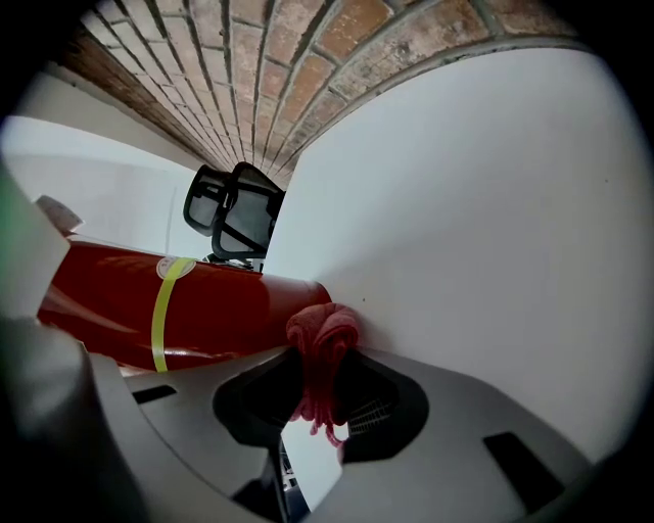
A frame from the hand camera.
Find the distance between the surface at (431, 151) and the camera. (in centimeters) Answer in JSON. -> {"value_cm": 8.7}
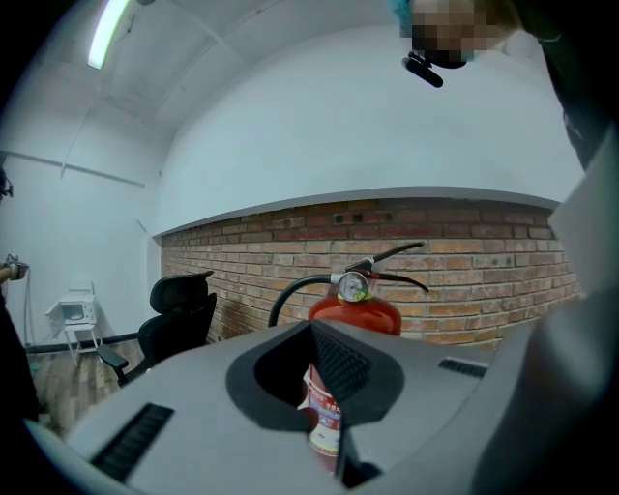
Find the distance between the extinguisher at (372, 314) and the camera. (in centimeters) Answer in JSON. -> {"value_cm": 15.8}
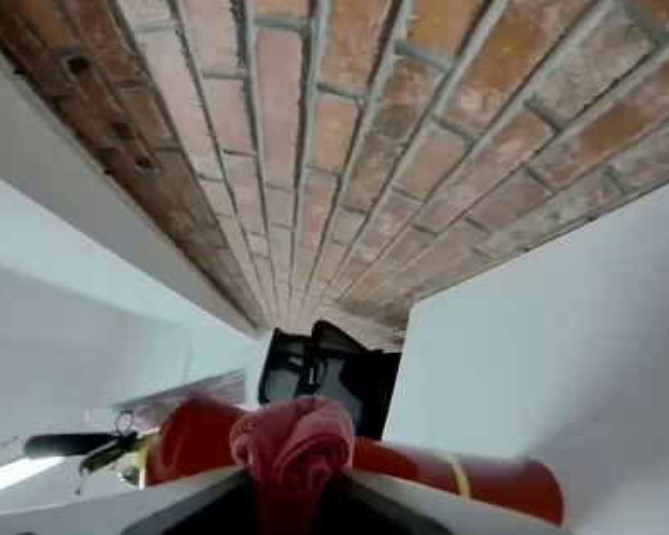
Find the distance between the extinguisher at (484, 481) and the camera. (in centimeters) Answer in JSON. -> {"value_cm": 16.7}
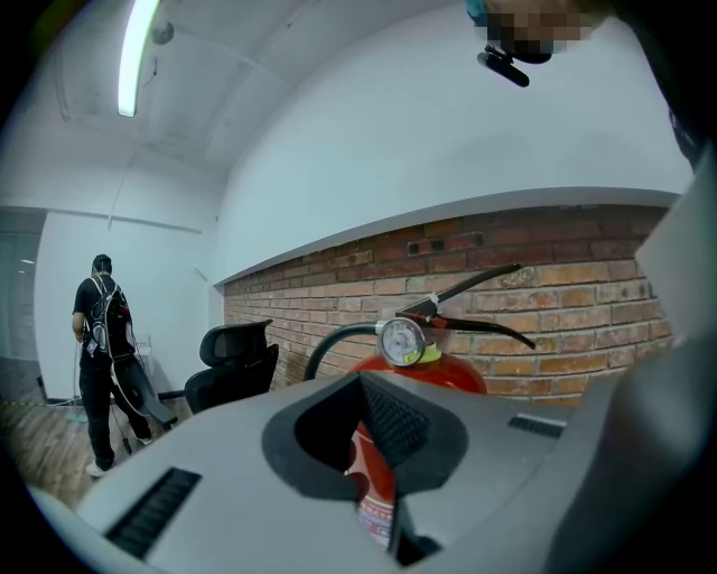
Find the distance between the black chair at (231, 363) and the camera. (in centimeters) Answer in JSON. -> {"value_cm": 50.4}
